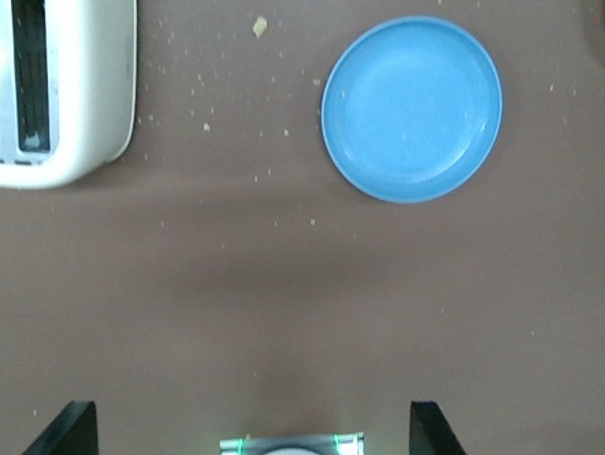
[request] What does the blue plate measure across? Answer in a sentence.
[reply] My estimate is 0.198 metres.
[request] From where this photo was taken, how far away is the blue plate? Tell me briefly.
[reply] 0.589 metres, roughly.
